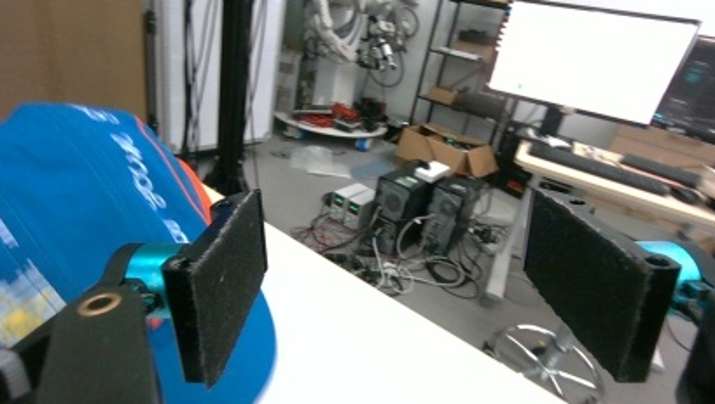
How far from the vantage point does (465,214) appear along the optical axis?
1.839 meters

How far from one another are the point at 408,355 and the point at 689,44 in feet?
4.919

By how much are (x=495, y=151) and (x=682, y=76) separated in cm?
155.2

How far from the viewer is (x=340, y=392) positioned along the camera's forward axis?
37.9cm

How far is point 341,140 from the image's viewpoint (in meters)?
3.280

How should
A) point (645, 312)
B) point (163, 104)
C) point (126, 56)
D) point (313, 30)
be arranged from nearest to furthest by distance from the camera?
1. point (645, 312)
2. point (126, 56)
3. point (163, 104)
4. point (313, 30)

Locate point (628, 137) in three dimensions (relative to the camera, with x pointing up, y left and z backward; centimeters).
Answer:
(35.9, -150.0, -209.6)

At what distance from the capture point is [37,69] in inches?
58.88

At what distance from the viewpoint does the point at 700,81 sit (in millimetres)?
1331

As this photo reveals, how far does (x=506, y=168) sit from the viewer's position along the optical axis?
283.6 cm

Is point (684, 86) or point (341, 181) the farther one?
point (341, 181)

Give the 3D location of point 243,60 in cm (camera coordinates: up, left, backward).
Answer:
(52.3, 41.9, -139.1)

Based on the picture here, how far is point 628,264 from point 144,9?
2.130 m

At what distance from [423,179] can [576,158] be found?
60.9 centimetres

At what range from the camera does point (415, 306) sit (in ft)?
4.940

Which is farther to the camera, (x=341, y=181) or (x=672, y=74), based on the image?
(x=341, y=181)

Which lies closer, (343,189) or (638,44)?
(638,44)

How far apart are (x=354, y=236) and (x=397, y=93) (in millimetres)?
2164

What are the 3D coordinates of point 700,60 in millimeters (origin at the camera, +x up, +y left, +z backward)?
(494, -1194, -1323)

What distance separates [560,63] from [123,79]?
1888 mm

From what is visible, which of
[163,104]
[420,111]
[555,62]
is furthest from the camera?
[420,111]

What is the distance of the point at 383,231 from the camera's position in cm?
177.1

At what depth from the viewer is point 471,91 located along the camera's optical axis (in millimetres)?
3119
